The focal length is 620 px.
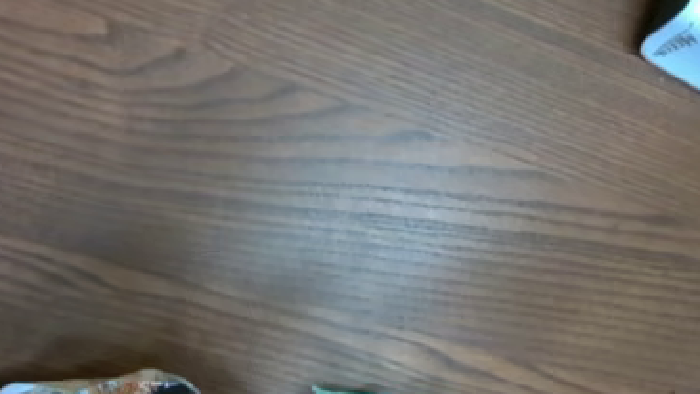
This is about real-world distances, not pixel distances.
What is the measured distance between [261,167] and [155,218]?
6.2 cm

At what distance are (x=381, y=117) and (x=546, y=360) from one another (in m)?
0.185

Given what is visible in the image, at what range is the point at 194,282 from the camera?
35.2cm

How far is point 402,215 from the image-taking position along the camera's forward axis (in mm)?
373

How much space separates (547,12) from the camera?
15.72 inches

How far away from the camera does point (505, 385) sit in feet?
1.230

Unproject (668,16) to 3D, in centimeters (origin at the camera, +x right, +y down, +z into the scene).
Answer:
(20.1, -11.5, 37.6)

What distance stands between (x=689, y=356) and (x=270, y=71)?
1.095 ft

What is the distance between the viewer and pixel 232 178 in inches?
14.16

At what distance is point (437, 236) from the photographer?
14.78 inches

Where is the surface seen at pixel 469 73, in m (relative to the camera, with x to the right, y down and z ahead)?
(0.075, -0.077, 0.387)

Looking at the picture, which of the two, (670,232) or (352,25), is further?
(670,232)

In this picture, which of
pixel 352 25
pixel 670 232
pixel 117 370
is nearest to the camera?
pixel 117 370

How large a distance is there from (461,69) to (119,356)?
256 mm

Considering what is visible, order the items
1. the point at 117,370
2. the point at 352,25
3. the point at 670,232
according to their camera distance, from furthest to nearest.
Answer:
the point at 670,232 > the point at 352,25 > the point at 117,370

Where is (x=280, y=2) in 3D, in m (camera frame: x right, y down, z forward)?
(-0.038, -0.110, 0.372)

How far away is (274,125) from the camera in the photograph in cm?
36.6

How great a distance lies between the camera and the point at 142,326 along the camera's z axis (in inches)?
13.62

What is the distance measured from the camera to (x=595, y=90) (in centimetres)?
40.1

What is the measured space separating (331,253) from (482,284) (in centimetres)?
9.6

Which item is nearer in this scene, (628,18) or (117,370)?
(117,370)

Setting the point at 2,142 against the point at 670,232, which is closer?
the point at 2,142

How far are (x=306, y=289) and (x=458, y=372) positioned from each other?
105 mm
